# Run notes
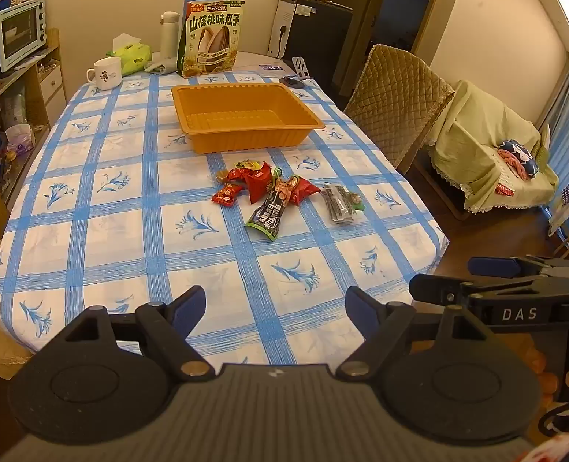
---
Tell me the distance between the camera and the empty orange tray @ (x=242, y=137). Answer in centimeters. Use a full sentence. Looking through the camera, the empty orange tray @ (x=242, y=137) is about 46.8 cm away.
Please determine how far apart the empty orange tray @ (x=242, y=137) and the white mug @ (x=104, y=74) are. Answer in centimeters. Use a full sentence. The straight-line distance between the empty orange tray @ (x=242, y=137) and the white mug @ (x=104, y=74) is 50.3 cm.
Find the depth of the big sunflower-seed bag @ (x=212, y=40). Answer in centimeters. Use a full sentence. The depth of the big sunflower-seed bag @ (x=212, y=40) is 64.7 cm.
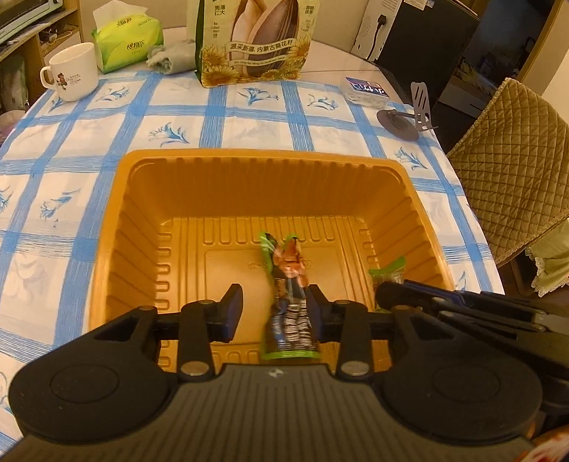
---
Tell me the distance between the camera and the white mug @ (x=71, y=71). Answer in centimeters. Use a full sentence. Measured from the camera, the white mug @ (x=71, y=71) is 27.0 cm away.
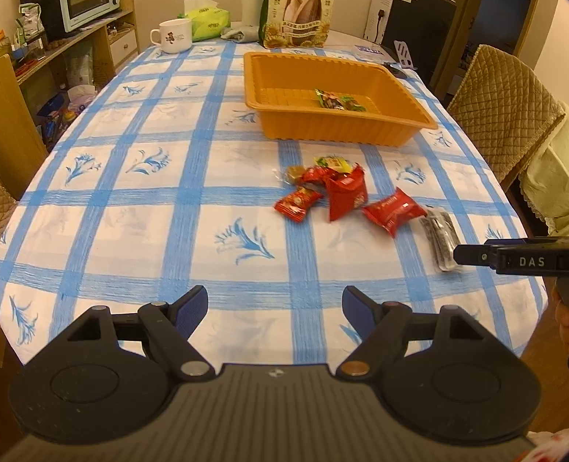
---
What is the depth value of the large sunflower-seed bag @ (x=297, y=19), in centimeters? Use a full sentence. In camera coordinates, the large sunflower-seed bag @ (x=297, y=19) has a depth of 54.3 cm.
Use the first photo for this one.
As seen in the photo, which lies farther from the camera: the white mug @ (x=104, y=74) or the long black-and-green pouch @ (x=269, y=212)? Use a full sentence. Between the long black-and-green pouch @ (x=269, y=212) and the white mug @ (x=104, y=74), the one that lies farther from the camera is the white mug.
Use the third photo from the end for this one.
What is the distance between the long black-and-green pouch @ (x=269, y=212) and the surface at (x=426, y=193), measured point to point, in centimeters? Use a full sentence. A string stretched from the long black-and-green pouch @ (x=269, y=212) to the surface at (x=426, y=193) would measure 196.9 cm.
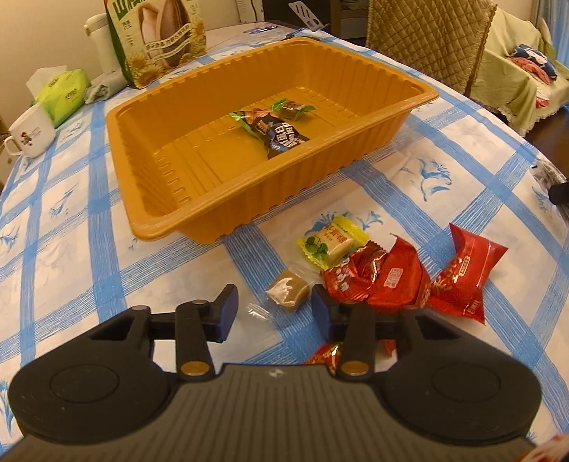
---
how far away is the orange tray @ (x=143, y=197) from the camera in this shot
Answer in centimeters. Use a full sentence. Relative to the camera, the orange tray @ (x=143, y=197) sits at a depth of 15.0 cm.
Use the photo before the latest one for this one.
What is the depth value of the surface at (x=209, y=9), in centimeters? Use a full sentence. The depth of the surface at (x=209, y=9) is 57.8 cm.
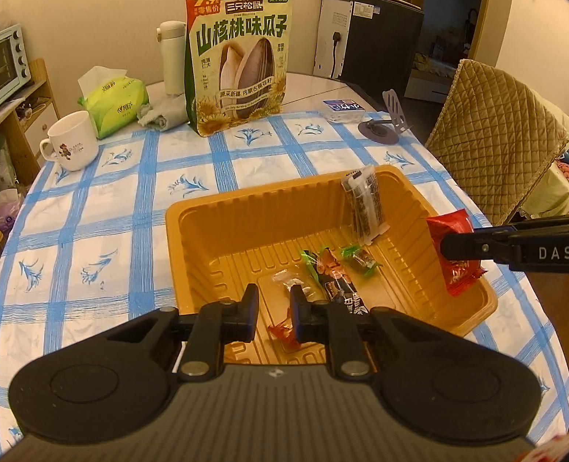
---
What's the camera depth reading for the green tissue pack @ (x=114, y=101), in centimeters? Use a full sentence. The distance between the lens and the green tissue pack @ (x=114, y=101) is 41.7 cm.
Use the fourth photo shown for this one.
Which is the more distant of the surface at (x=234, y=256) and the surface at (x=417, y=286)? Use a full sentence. Comparing how far the surface at (x=234, y=256) and the surface at (x=417, y=286) are from the camera, the farther is the surface at (x=234, y=256).
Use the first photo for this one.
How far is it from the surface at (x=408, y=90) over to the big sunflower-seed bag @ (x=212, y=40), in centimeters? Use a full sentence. The distance of the surface at (x=408, y=90) from the big sunflower-seed bag @ (x=212, y=40) is about 75.3 cm.
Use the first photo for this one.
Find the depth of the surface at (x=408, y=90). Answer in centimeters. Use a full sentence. Seen from the camera, the surface at (x=408, y=90) lies at a depth of 90.0 cm.
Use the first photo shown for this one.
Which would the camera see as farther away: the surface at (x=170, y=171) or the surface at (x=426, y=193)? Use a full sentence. Between the surface at (x=426, y=193) and the surface at (x=170, y=171), the one that lies farther from the camera is the surface at (x=426, y=193).
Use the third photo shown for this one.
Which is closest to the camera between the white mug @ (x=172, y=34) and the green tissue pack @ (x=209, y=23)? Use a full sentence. Between the green tissue pack @ (x=209, y=23) and the white mug @ (x=172, y=34), the nearer to the camera turns out to be the white mug.
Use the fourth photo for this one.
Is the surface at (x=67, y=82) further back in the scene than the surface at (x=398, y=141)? Yes.
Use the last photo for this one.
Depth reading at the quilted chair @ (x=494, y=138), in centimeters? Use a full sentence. The depth of the quilted chair @ (x=494, y=138) is 61.1 cm.
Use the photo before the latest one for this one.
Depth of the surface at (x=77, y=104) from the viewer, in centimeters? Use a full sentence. The range from the camera to the surface at (x=77, y=104) is 42.7 cm.
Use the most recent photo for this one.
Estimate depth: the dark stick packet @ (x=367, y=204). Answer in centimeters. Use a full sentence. From where the picture was taken, the dark stick packet @ (x=367, y=204) is about 29.1 cm away.
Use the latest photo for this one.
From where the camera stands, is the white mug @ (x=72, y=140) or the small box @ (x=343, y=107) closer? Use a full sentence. Weighing the white mug @ (x=72, y=140) against the small box @ (x=343, y=107) for camera distance, the nearer is the white mug.
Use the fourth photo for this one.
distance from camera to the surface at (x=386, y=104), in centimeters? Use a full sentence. The photo places the surface at (x=386, y=104) at a depth of 25.3 cm.
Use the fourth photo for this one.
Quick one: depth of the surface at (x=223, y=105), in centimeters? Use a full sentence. The distance from the camera to the surface at (x=223, y=105) is 30.0 cm.
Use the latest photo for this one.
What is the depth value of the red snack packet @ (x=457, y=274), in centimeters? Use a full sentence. From the lens, the red snack packet @ (x=457, y=274) is about 18.1 cm away.
